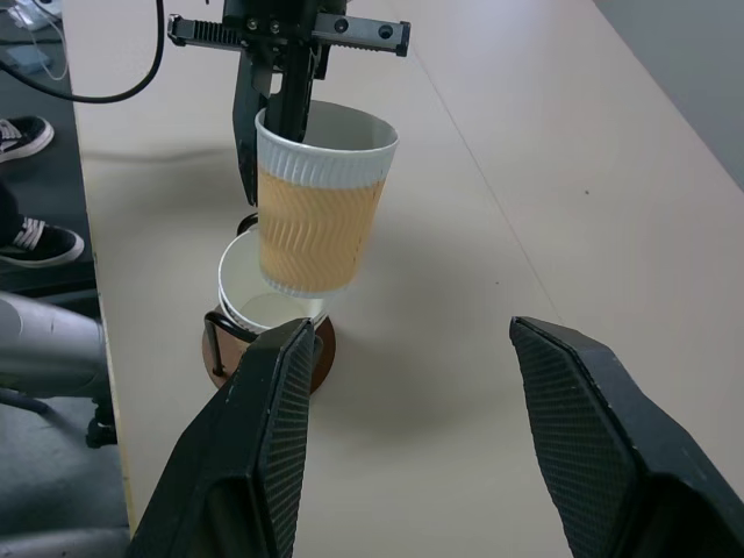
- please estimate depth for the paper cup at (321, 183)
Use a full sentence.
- The paper cup at (321, 183) appears at a camera distance of 8 in.
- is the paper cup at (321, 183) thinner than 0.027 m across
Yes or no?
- No.
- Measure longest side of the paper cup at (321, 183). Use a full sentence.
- Physically, the paper cup at (321, 183) is about 4 in in length.
